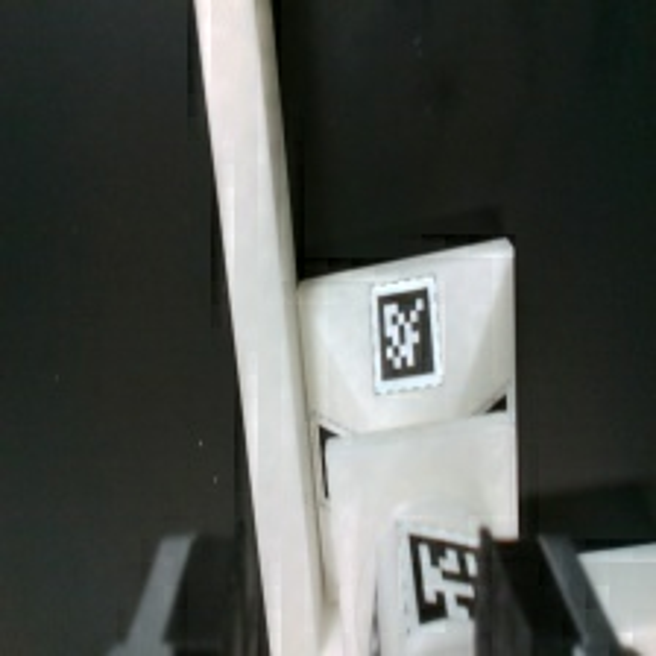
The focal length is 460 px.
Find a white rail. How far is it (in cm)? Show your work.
Location: (259, 294)
Edge pixels: (233, 330), (297, 323)
Span in the image = sqrt((297 - 233)^2 + (330 - 323)^2) = 64 px
Real span: about 2.5 cm
Depth = focal length * real span / span in the image = 460 * 2.5 / 64 = 18.0 cm
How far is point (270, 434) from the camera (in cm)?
18.3
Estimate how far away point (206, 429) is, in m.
0.218
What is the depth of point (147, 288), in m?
0.210
